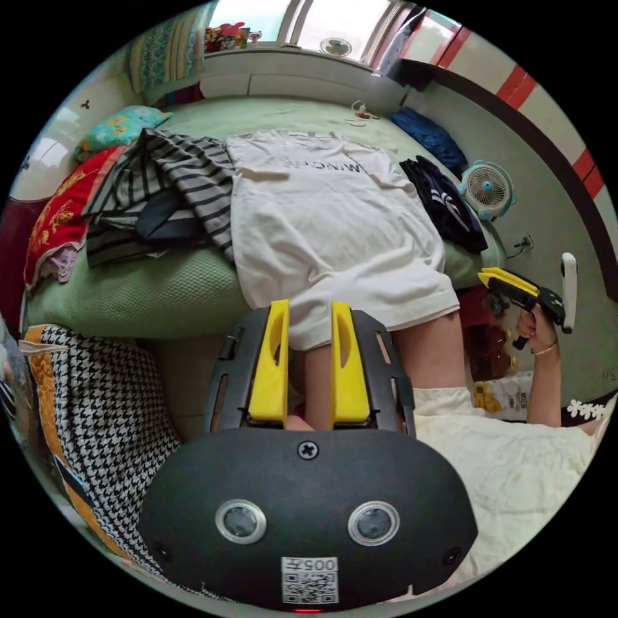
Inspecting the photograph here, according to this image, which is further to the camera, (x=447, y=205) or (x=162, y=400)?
(x=162, y=400)

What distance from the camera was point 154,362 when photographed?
53.7 cm

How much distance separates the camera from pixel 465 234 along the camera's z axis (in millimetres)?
436

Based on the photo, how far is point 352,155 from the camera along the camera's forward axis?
460 mm

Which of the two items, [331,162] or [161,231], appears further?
[331,162]

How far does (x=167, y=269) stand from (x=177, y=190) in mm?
158

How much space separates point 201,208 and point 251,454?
14.93 inches

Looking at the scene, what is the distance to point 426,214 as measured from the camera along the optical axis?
43.2cm

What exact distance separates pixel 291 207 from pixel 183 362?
0.702 metres

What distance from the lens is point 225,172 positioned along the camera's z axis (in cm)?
29.9

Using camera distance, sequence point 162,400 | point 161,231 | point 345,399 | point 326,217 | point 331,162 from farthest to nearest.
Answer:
point 162,400, point 331,162, point 326,217, point 161,231, point 345,399

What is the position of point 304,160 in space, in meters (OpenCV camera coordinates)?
(-0.020, -0.439, 0.405)

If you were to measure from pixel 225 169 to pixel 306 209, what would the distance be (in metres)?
0.211

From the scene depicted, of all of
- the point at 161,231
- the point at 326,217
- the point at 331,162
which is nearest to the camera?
the point at 161,231

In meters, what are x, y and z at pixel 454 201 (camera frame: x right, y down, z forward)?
(0.444, -0.350, 0.387)

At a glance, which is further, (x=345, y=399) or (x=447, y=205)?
(x=447, y=205)

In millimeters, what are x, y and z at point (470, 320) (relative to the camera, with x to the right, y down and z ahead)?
(998, 33, 875)

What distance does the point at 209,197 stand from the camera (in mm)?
281

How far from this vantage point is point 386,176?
452 millimetres

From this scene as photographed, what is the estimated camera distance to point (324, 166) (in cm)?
41.3

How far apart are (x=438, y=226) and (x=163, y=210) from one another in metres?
0.695

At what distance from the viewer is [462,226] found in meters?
0.421

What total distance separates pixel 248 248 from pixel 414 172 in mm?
645
